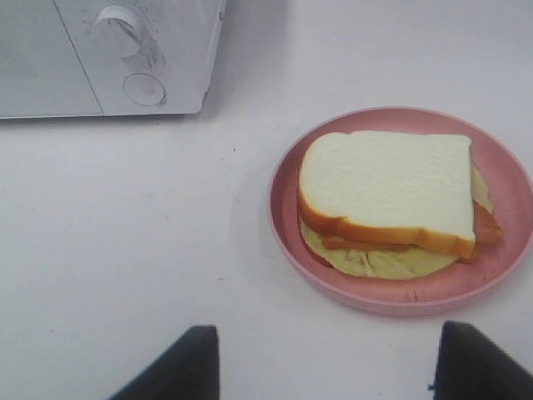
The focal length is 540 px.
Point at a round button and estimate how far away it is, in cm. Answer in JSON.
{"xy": [143, 89], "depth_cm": 49.8}
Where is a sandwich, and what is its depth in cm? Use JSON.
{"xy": [388, 209], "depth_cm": 39.4}
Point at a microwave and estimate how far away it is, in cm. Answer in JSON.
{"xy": [70, 48], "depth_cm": 46.5}
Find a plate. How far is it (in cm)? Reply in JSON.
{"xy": [455, 285], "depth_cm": 40.7}
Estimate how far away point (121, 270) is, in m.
0.43
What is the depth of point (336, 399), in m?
0.36
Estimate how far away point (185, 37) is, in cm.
46.4
